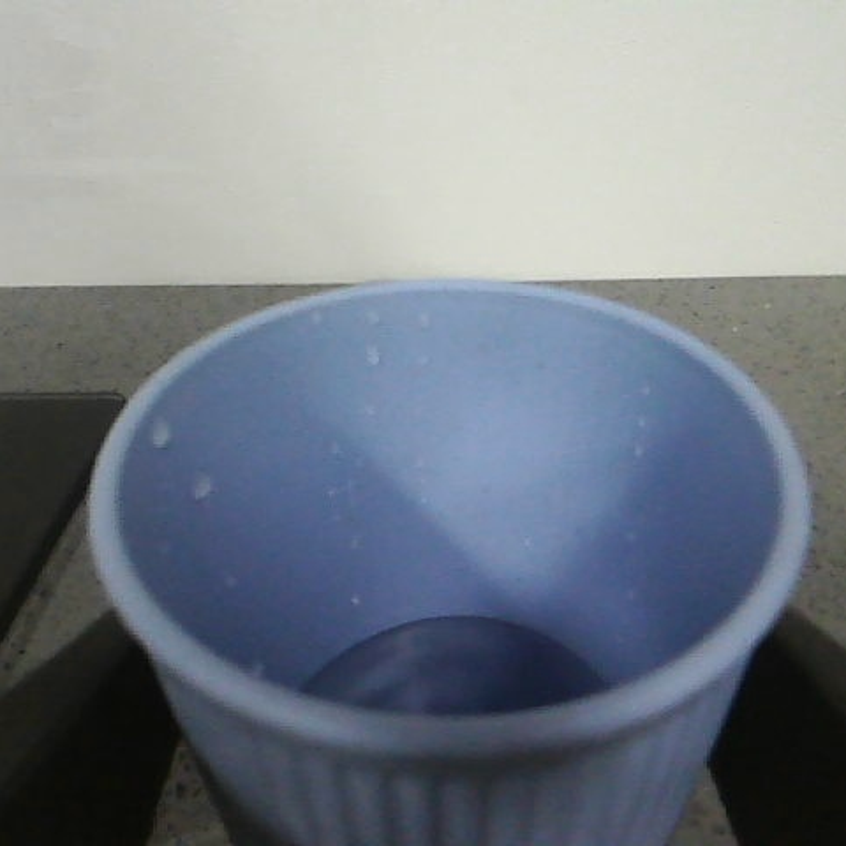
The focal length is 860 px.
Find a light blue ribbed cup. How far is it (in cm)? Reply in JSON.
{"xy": [452, 563], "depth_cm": 14.9}
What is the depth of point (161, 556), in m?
0.097
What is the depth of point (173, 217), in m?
0.381
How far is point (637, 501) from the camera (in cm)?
12.8
